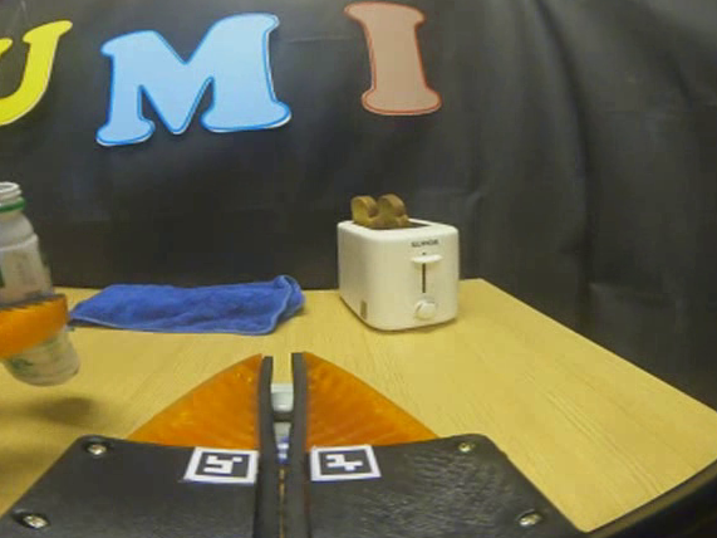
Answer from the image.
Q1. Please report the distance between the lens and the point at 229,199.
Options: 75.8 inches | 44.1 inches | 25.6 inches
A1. 25.6 inches

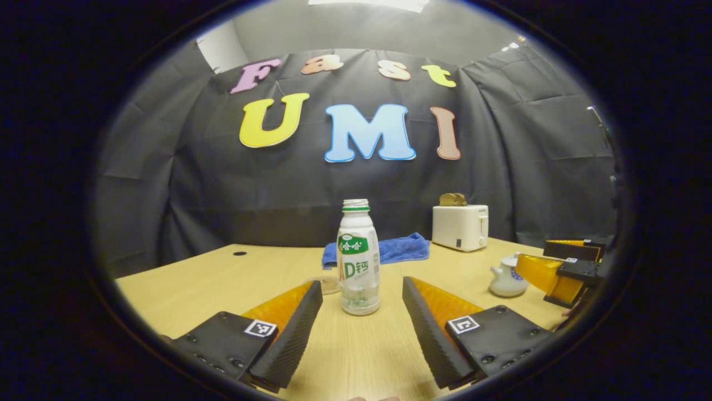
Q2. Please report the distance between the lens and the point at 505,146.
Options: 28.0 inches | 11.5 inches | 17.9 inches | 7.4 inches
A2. 28.0 inches

